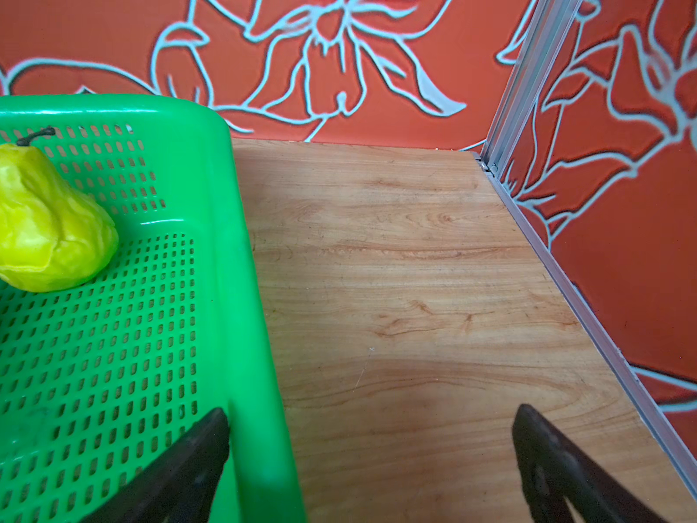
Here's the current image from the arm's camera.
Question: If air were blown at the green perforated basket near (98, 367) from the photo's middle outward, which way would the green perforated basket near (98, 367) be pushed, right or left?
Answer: left

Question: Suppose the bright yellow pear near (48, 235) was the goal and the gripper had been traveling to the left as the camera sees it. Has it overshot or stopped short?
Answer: stopped short

